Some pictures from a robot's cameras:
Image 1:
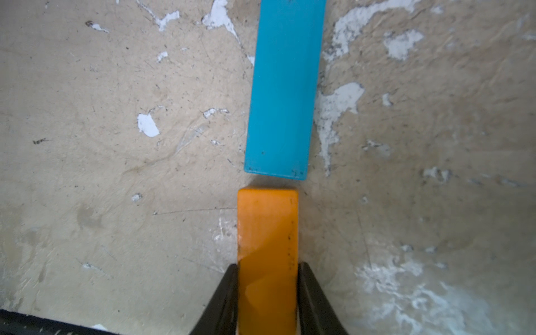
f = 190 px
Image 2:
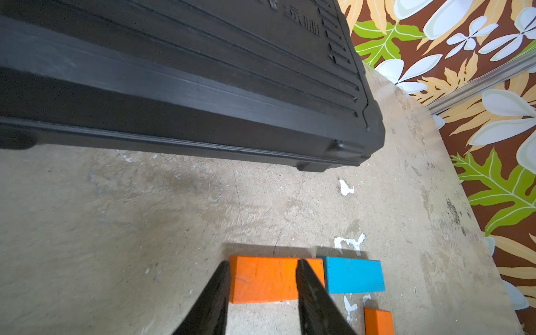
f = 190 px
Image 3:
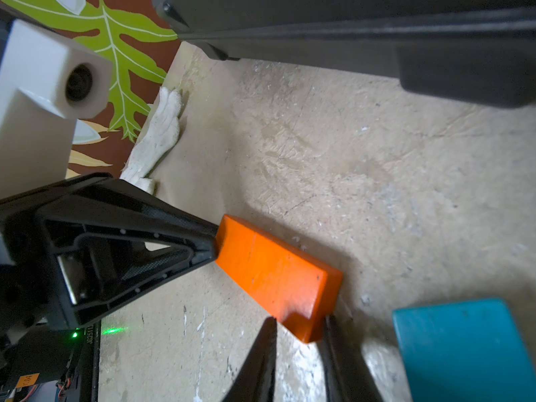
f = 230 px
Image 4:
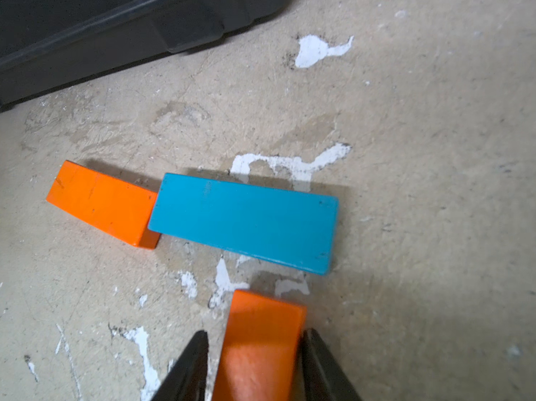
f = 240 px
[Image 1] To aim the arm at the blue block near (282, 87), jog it 0.7 cm right and 8.0 cm up.
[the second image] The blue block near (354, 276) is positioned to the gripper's right.
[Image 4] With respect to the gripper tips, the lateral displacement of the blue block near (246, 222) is 0.4 cm left.
